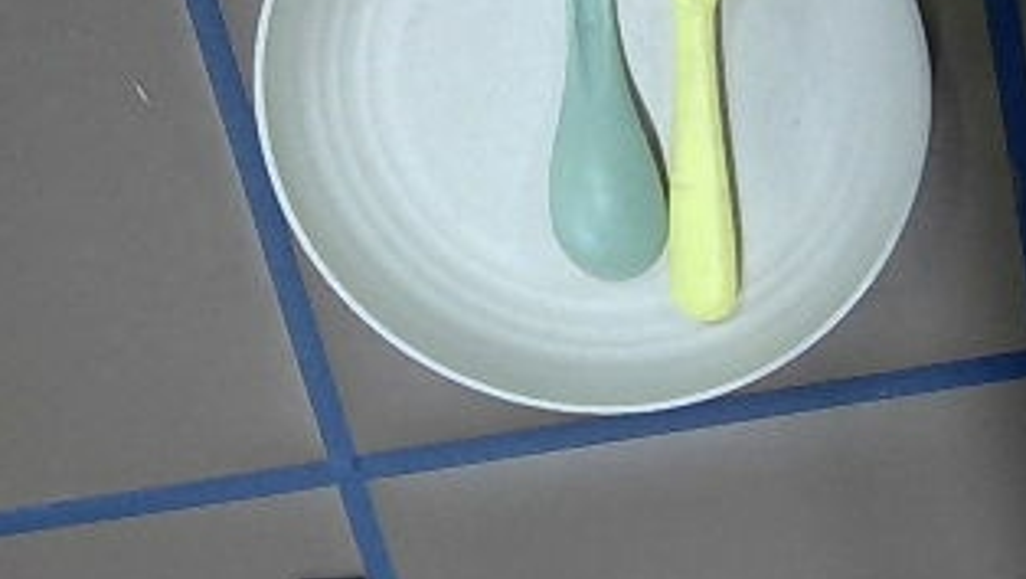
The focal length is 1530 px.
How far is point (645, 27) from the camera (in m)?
0.469
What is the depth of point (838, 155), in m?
0.479
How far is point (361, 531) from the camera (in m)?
0.538
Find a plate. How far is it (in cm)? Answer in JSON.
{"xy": [413, 40], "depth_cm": 47.3}
